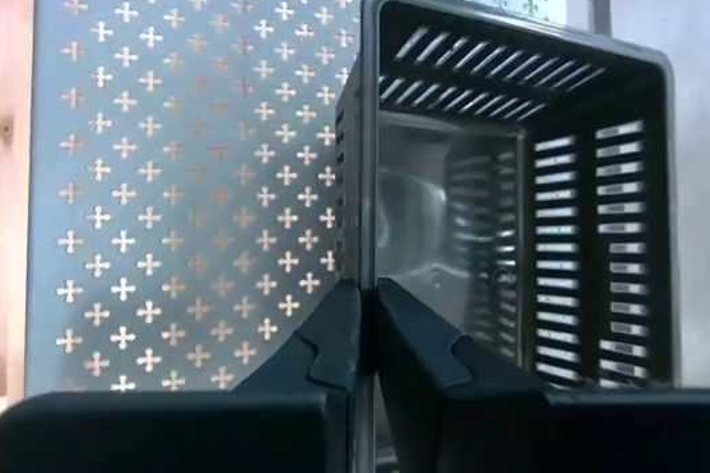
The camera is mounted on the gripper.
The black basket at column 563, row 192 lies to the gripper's right.
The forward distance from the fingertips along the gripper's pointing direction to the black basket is eighty millimetres.
